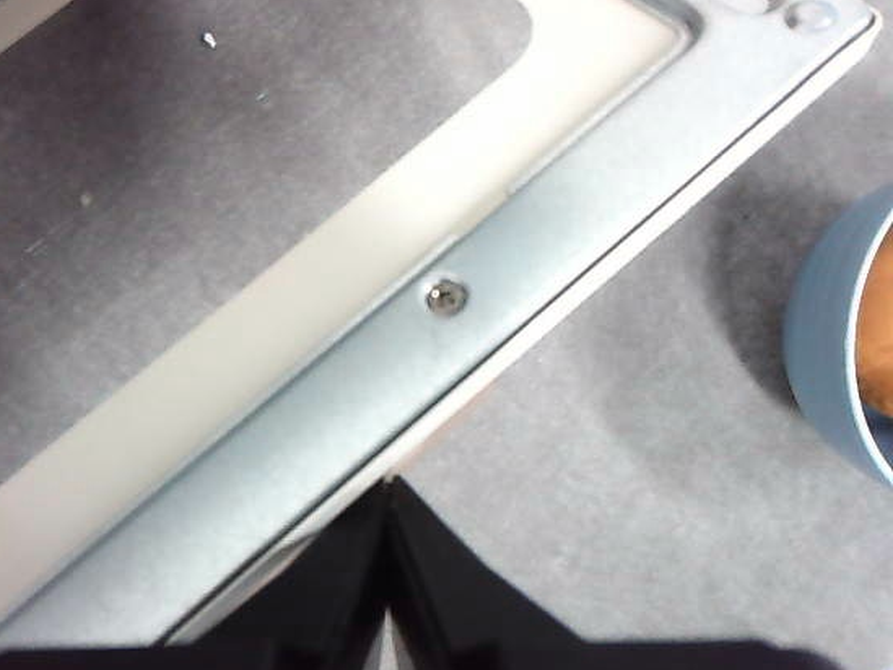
The separation between the fingertips and the blue bowl seen at <830, 282> measures 208 mm.
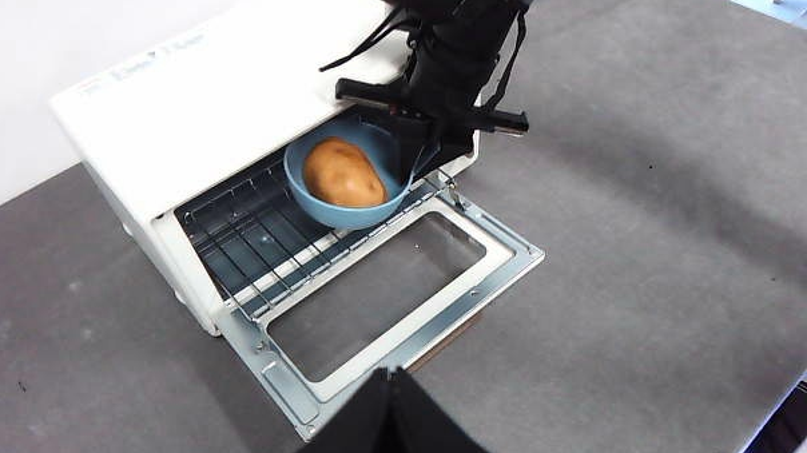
The separation between the fingertips and the orange-brown potato seen at <340, 174> measures 443 mm.
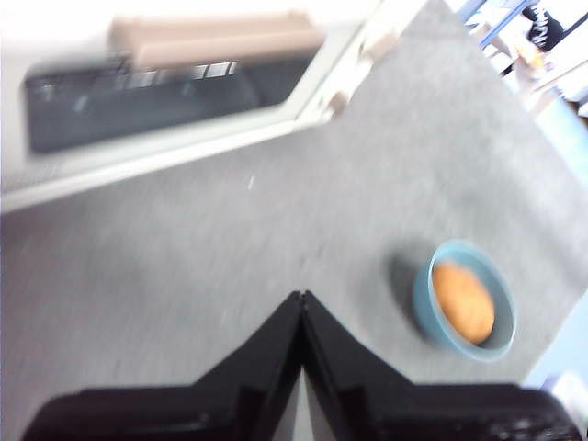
The separation between the fingertips and the blue bowl seen at <464, 253> measures 396 mm.
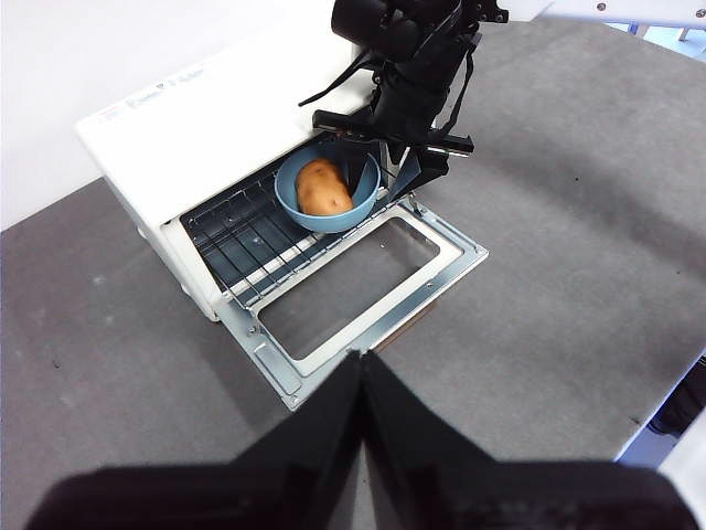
The separation between the fingertips and the cream TOSHIBA oven seen at <190, 151> measures 437 mm.
